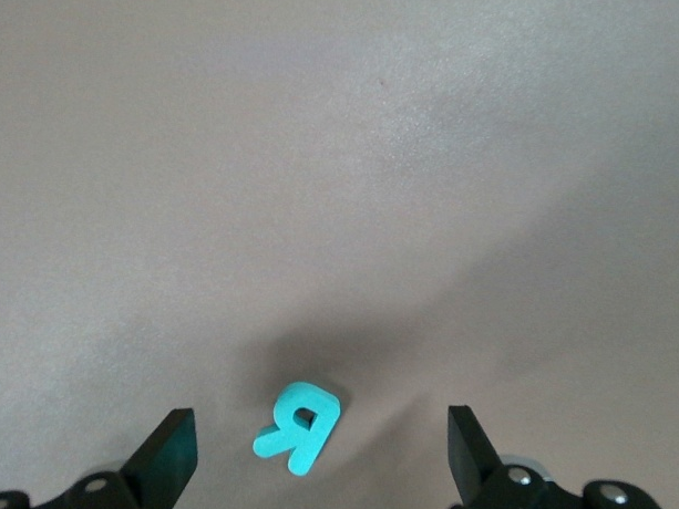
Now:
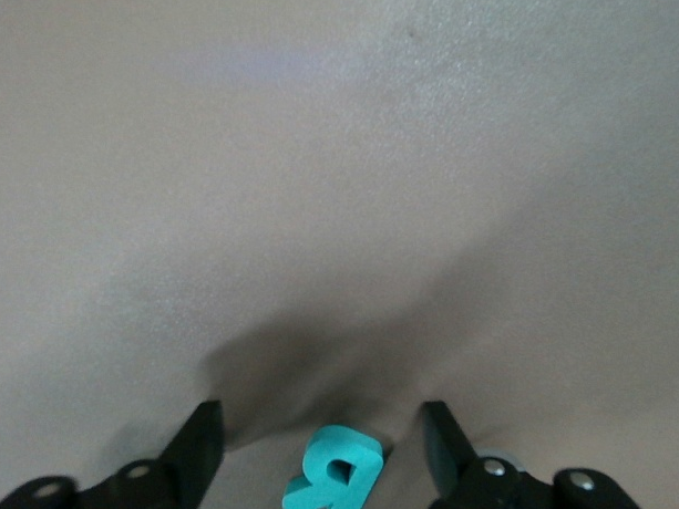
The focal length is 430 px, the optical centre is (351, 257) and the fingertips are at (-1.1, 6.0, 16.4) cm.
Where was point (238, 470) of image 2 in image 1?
[218, 423]
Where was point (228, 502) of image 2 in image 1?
[207, 451]
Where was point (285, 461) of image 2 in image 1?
[257, 412]
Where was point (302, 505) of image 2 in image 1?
[270, 447]
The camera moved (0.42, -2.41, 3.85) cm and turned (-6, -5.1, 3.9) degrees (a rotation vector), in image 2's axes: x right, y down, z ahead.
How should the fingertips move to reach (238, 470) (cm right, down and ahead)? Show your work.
In image 1: (218, 423)
Lens distortion: small
Without the rotation = (218, 423) rotated by (6, 5.1, -3.9) degrees = (272, 377)
Shift in y = 377 − 470 = -93 px
Pixels from centre = 377 − 257 = 120 px
Depth = (focal length × move down − pixels from centre × move ahead) ÷ shift = (430 × (-2.41) − 120 × 3.85) ÷ (-93) = (-1036.3 − 462) ÷ (-93) = -1498.3 ÷ (-93) = 16.1 cm
Right of the camera = (x − centre x) × depth ÷ focal length = (238 − 351) × 16.1 ÷ 430 = -4.2 cm
Down from the camera = (y − centre y) × depth ÷ focal length = (470 − 257) × 16.1 ÷ 430 = 8.0 cm
Offset = (right, down, depth) − fingertips = (-4.2, 8.0, 16.1) − (-1.1, 6.0, 16.4) = (-3.1, 2.0, -0.3) cm
Between the fingers? no
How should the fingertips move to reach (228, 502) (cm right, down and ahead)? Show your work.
In image 1: (207, 451)
Lens distortion: small
Without the rotation = (207, 451) rotated by (6, 5.1, -3.9) degrees = (264, 403)
Shift in y = 403 − 502 = -99 px
Pixels from centre = 403 − 257 = 146 px
Depth = (focal length × move down − pixels from centre × move ahead) ÷ shift = (430 × (-2.41) − 146 × 3.85) ÷ (-99) = (-1036.3 − 562.1) ÷ (-99) = -1598.4 ÷ (-99) = 16.1 cm
Right of the camera ≈ -4.7 cm
Down from the camera ≈ 9.3 cm
Offset = (right, down, depth) − fingertips = (-4.7, 9.3, 16.1) − (-1.1, 6.0, 16.4) = (-3.6, 3.3, -0.3) cm
Between the fingers? no
